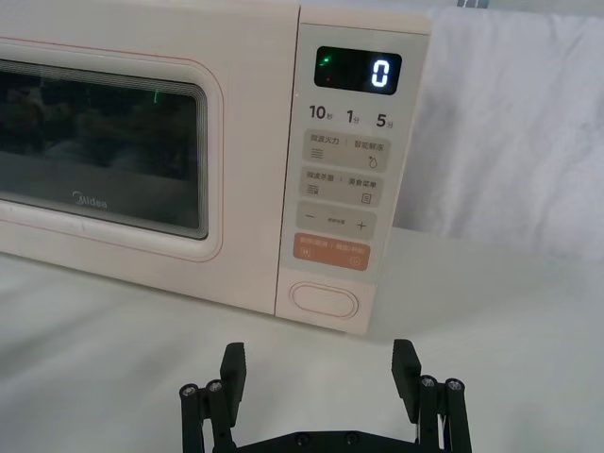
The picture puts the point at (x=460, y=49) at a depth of 523mm.
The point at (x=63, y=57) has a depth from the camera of 269mm.
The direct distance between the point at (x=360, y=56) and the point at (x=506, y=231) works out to 489mm.
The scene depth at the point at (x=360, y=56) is 228mm.
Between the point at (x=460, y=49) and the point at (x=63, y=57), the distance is 490mm.
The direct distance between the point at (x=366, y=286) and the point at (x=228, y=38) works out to 204mm.
